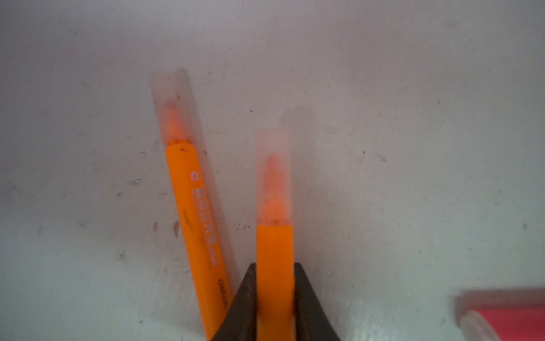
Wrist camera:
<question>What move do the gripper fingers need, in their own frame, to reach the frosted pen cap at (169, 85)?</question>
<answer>Left 58mm, up 78mm, forward 56mm.</answer>
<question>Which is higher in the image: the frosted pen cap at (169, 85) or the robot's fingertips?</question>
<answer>The frosted pen cap at (169, 85).</answer>
